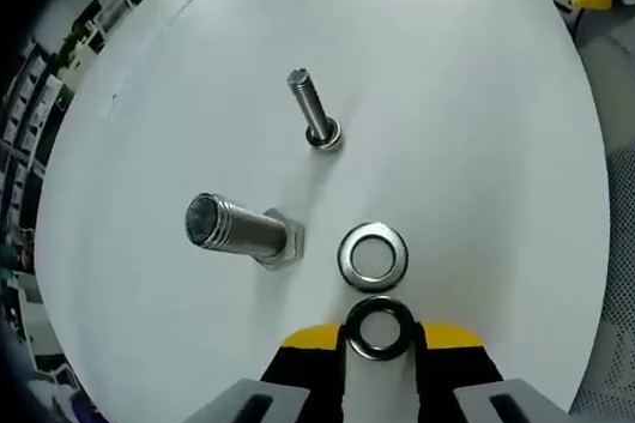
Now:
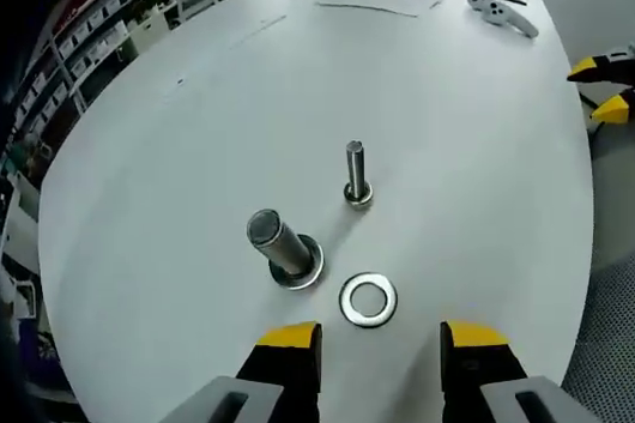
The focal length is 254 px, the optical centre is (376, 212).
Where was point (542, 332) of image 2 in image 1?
[572, 246]
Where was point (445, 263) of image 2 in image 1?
[447, 188]
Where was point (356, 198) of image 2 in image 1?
[323, 140]
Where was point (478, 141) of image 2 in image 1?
[448, 44]
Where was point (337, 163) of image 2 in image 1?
[291, 108]
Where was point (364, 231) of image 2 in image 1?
[343, 176]
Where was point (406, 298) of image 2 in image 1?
[414, 245]
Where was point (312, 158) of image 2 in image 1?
[262, 113]
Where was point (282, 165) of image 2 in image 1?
[232, 133]
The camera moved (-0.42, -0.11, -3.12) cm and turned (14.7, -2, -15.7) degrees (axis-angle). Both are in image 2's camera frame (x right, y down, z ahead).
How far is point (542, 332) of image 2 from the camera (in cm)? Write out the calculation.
Match in image 1: (572, 246)
Lens distortion: too large to triangulate
Estimated depth ≈ 14.1 cm
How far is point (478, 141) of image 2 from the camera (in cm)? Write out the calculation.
Match in image 1: (448, 44)
Lens distortion: too large to triangulate
Estimated depth ≈ 21.7 cm
